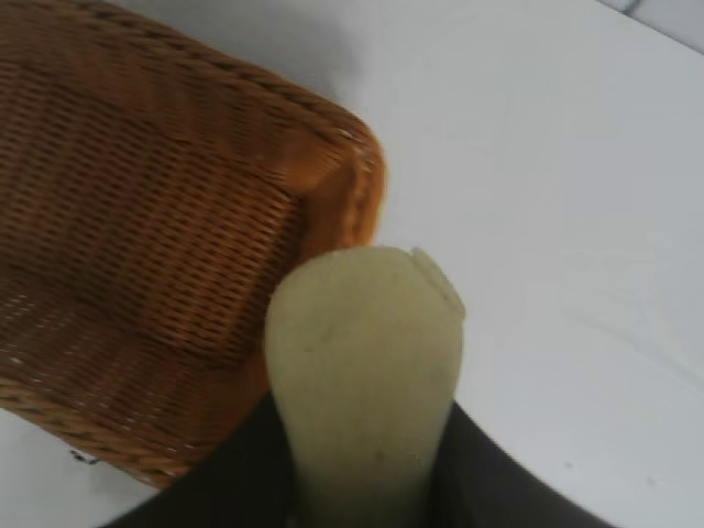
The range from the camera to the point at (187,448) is 26 cm.
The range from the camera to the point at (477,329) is 33 cm.
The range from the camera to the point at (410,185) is 33 cm.
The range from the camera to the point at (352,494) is 8 cm.
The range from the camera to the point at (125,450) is 25 cm.
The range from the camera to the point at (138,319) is 32 cm.
